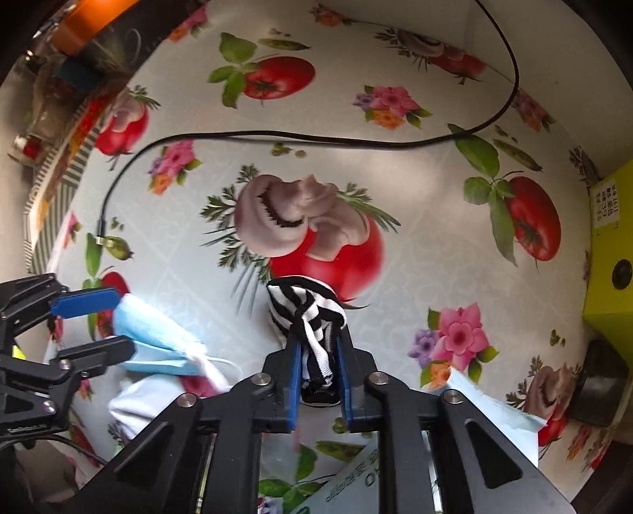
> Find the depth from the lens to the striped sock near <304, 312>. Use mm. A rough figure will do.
110
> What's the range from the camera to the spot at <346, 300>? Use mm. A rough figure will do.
133
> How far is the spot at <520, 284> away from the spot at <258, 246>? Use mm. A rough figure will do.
175
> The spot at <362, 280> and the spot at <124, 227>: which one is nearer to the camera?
spot at <362, 280>
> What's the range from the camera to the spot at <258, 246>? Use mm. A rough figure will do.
143
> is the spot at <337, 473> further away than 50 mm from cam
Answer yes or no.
Yes
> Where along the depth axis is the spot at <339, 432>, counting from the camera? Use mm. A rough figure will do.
121
